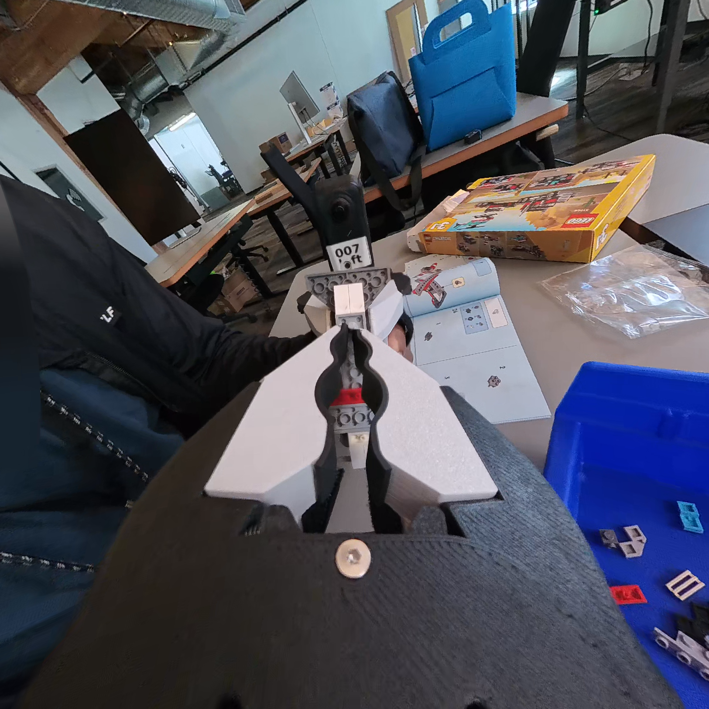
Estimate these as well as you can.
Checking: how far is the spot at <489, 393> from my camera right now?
approximately 30.7 cm
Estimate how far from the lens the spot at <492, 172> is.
approximately 116.4 cm
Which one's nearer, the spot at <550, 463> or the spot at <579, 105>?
the spot at <550, 463>
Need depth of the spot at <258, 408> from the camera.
approximately 8.5 cm
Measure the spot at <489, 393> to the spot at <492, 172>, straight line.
approximately 120.9 cm
